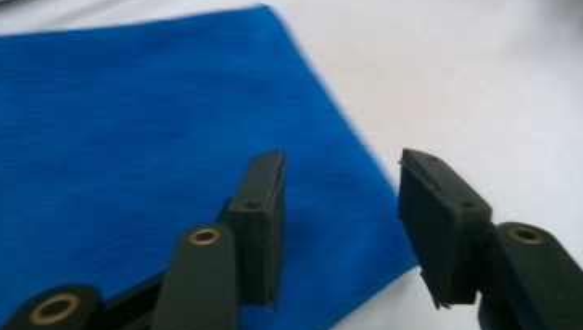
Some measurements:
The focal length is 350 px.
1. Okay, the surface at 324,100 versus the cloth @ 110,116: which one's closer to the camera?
cloth @ 110,116
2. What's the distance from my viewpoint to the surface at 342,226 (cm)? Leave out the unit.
15.0
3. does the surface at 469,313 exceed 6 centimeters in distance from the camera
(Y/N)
Y
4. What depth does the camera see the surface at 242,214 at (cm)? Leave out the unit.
7.4
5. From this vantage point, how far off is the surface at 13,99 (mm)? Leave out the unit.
154
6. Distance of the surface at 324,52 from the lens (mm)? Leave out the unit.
200
